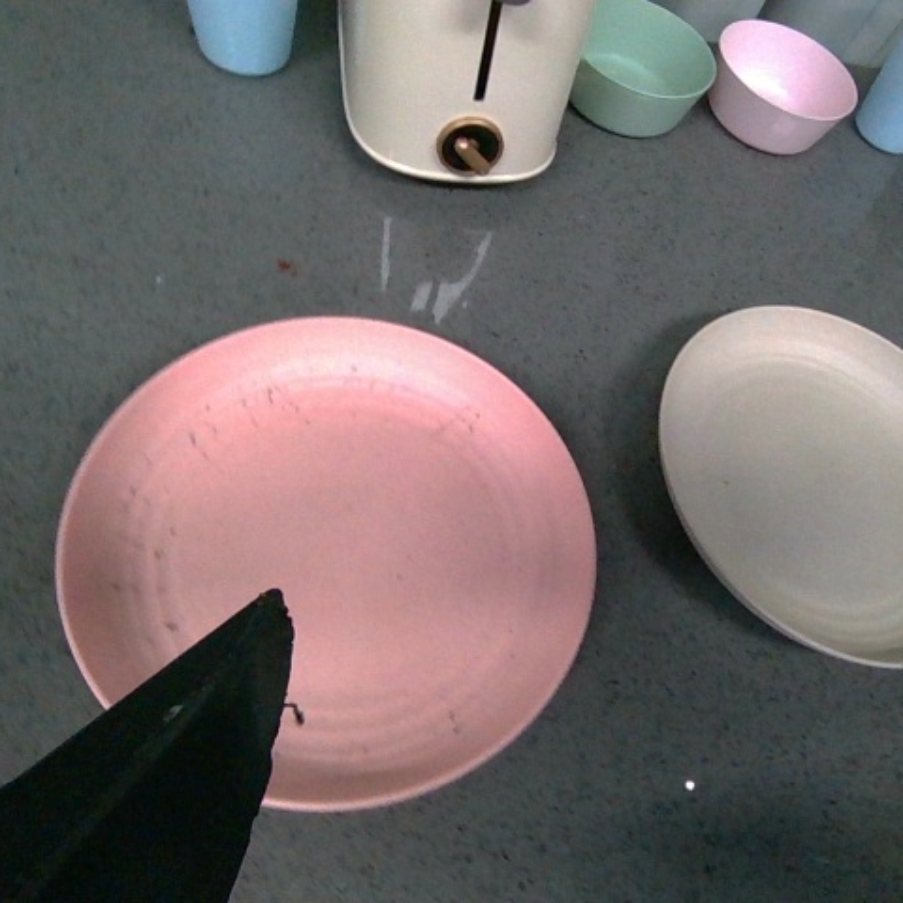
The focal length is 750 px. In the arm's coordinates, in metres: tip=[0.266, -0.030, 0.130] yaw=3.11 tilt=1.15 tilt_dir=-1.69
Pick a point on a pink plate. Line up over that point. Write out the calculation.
Pink plate: at (352, 465)
Going straight down, the gripper lands at: (413, 855)
Offset right in the image ~ -0.047 m
Offset up in the image ~ 0.167 m
Image right, in the arm's axes = (cos(yaw), sin(yaw)) = (cos(3.11), sin(3.11)) = (-1.000, 0.032)
Image up, in the arm's axes = (-sin(yaw), cos(yaw)) = (-0.032, -1.000)
Move = offset right * image right + offset up * image up = -0.047 * (-1.000, 0.032) + 0.167 * (-0.032, -1.000) = (0.042, -0.169) m
New position = tip + move = (0.266, -0.030) + (0.042, -0.169) = (0.308, -0.199) m
Length of the move = sqrt(0.042**2 + (-0.169)**2) = 0.174 m
Already lined up (within 0.02 m)? 0.174 >= 0.02, so no
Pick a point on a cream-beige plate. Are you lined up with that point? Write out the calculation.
Cream-beige plate: at (838, 488)
Going straight down, the gripper lands at: (413, 855)
Offset right in the image ~ 0.220 m
Offset up in the image ~ 0.194 m
Image right, in the arm's axes = (cos(yaw), sin(yaw)) = (cos(3.11), sin(3.11)) = (-1.000, 0.032)
Image up, in the arm's axes = (-sin(yaw), cos(yaw)) = (-0.032, -1.000)
Move = offset right * image right + offset up * image up = 0.220 * (-1.000, 0.032) + 0.194 * (-0.032, -1.000) = (-0.226, -0.187) m
New position = tip + move = (0.266, -0.030) + (-0.226, -0.187) = (0.040, -0.217) m
Length of the move = sqrt((-0.226)**2 + (-0.187)**2) = 0.293 m
Lined up (within 0.02 m)? 0.293 >= 0.02, so no
